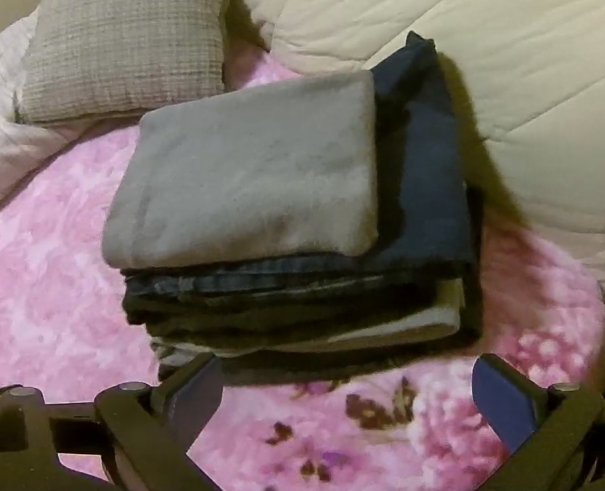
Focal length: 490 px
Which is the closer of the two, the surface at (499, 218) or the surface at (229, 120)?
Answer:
The surface at (229, 120), it seems.
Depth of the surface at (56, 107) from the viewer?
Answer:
32.2 in, roughly.
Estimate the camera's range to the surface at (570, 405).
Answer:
About 3.1 in.
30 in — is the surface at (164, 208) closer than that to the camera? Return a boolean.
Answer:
True
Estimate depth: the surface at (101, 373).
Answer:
It's 23.1 in away.
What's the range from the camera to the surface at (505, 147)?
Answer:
Roughly 20.0 in from the viewpoint.
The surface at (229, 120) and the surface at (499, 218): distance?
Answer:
I'd say 12.6 in.
